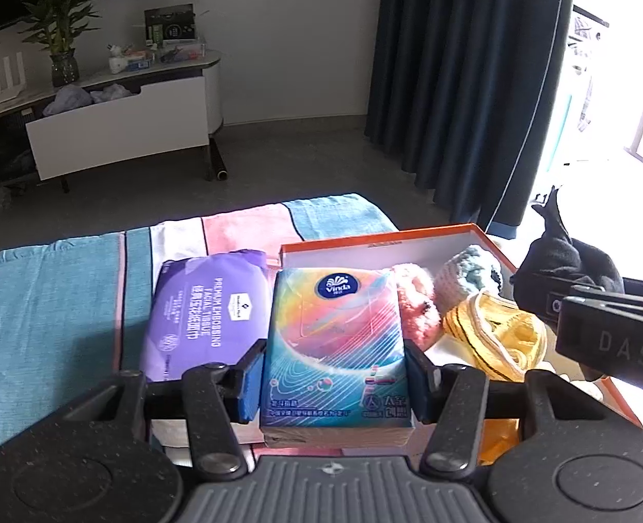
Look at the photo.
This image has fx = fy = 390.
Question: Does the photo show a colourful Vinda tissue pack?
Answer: Yes.

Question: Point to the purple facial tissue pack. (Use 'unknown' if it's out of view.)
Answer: <206, 316>

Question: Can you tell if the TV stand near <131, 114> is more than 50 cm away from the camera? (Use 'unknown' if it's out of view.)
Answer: Yes.

